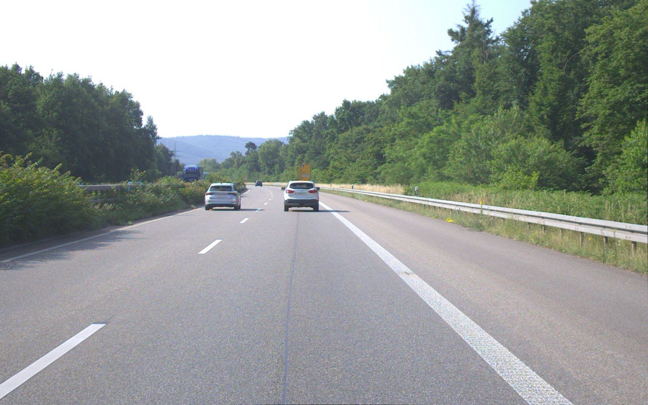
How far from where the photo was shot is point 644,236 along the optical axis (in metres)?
20.8

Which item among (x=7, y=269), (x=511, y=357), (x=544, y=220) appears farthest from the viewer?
(x=544, y=220)

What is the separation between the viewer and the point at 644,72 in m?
70.1

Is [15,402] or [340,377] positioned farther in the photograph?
[340,377]

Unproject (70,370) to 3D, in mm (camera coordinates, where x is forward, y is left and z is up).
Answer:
(9367, 2041, -1383)

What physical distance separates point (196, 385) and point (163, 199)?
43346 mm

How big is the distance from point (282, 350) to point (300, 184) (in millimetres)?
47626

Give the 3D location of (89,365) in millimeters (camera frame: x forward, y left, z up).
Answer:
(9598, 1924, -1373)

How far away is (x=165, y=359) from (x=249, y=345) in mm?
1148

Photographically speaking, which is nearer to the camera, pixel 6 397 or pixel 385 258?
pixel 6 397

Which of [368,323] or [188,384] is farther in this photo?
[368,323]

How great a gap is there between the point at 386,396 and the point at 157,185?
160 feet

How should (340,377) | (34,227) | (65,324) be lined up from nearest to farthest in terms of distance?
(340,377) < (65,324) < (34,227)

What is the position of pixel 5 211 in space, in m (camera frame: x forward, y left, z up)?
(24.39, 6.67, -0.28)

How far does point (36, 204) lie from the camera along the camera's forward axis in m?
26.8

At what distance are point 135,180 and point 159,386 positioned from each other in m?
41.7

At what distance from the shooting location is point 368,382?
29.1 ft

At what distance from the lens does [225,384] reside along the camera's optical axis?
28.8ft

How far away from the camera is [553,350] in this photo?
1067 centimetres

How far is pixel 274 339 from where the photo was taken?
11208mm

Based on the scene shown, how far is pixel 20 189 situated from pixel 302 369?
1890 cm

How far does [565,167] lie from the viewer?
7697cm

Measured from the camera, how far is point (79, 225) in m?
31.6
